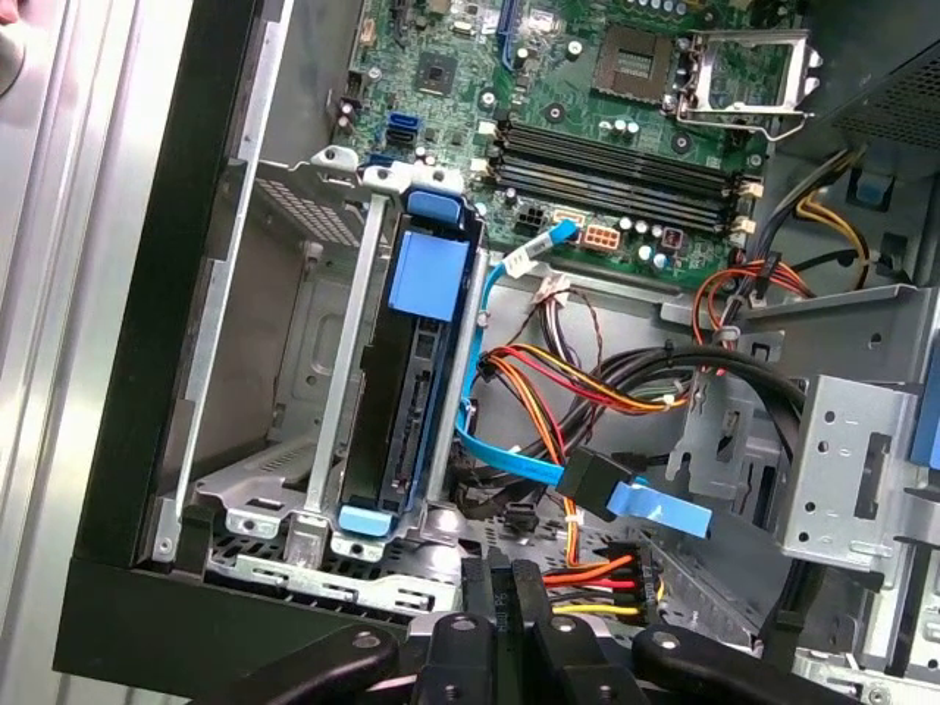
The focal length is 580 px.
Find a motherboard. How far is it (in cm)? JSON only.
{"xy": [544, 99], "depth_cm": 33.3}
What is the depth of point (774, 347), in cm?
28.9
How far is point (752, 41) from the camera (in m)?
0.322
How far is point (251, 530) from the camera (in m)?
0.189
